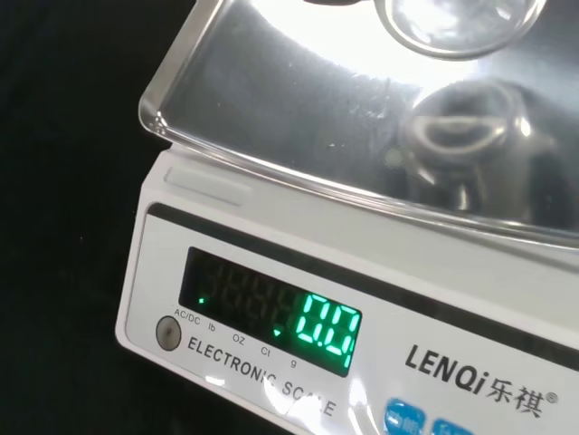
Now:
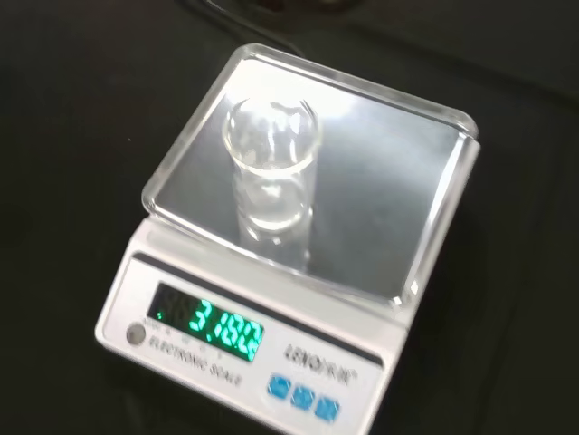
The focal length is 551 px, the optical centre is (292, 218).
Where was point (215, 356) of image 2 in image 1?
[288, 364]
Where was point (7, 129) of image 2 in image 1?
[26, 71]
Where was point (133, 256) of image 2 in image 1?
[149, 210]
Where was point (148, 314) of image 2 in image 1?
[182, 302]
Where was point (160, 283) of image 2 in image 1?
[193, 250]
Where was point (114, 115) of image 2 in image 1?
[149, 29]
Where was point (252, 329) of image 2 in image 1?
[345, 316]
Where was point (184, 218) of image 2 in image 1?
[211, 138]
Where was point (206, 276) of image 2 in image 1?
[260, 232]
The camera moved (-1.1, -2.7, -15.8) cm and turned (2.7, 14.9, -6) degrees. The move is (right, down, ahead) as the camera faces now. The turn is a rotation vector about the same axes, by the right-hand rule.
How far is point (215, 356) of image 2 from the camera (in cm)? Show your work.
In image 1: (288, 364)
Lens distortion: small
Without the rotation = (288, 364) rotated by (-2.7, -14.9, 6) degrees = (122, 390)
Shift in x = 122 − 215 = -93 px
Pixels from centre = 122 − 292 = -170 px
Depth = (focal length × move right − pixels from centre × move ahead) / shift = (551 × (-1.1) − (-170) × (-15.8)) / (-93) = (-606.1 − 2686) / (-93) = -3292.1 / (-93) = 35.4 cm
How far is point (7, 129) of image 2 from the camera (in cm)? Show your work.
In image 1: (26, 71)
Lens distortion: small
Without the rotation = (26, 71) rotated by (-2.7, -14.9, 6) degrees = (-155, 35)
Shift in x = -155 − 7 = -162 px
Pixels from centre = -155 − 292 = -447 px
Depth = (focal length × move right − pixels from centre × move ahead) / shift = (551 × (-1.1) − (-447) × (-15.8)) / (-162) = (-606.1 − 7062.6) / (-162) = -7668.7 / (-162) = 47.3 cm
